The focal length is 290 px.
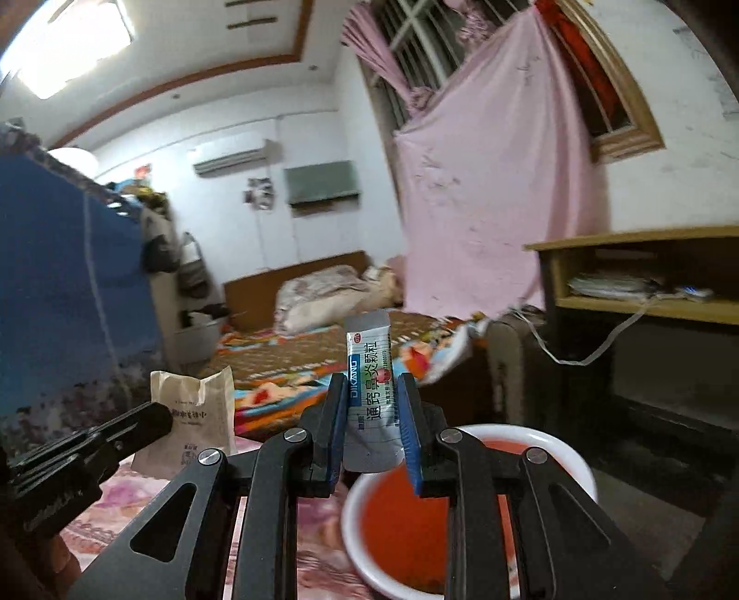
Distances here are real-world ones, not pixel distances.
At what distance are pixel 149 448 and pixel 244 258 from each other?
2733 mm

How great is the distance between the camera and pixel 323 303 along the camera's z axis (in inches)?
85.48

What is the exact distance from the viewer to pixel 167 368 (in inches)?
64.34

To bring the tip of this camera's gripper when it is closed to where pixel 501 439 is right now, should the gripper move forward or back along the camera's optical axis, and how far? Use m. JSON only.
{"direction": "forward", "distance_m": 0.203}

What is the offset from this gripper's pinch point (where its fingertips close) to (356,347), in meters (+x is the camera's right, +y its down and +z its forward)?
(-0.006, -0.018, 0.002)

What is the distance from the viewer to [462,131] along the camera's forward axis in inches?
44.59

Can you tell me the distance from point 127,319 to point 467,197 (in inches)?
77.93

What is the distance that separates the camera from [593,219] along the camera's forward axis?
0.637 meters

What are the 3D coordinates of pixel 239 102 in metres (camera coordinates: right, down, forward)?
(-1.453, -2.360, 2.380)

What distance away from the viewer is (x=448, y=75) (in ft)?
3.467

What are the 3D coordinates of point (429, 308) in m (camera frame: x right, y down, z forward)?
(0.384, 0.002, 1.700)

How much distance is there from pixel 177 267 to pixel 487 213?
2281 mm

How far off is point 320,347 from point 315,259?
1.447 m

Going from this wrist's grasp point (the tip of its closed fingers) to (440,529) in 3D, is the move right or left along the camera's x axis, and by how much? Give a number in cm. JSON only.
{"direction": "right", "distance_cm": 10.7}

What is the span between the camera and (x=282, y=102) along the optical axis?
8.270ft

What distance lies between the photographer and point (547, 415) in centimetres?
61.6

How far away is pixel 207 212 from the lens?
2.417m

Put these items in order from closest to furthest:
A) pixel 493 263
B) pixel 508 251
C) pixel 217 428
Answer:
pixel 217 428 < pixel 508 251 < pixel 493 263

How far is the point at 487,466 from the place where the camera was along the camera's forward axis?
6.4cm

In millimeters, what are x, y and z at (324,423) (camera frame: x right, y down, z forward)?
(-13, 37, 86)

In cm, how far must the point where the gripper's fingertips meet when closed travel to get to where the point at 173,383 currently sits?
11.0

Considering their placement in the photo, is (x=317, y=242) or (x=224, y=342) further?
(x=317, y=242)

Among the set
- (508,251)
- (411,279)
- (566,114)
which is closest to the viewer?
(566,114)

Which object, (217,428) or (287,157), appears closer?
(217,428)

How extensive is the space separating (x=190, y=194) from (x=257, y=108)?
4.014ft

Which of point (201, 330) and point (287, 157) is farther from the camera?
point (287, 157)

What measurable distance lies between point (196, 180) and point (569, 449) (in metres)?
3.271
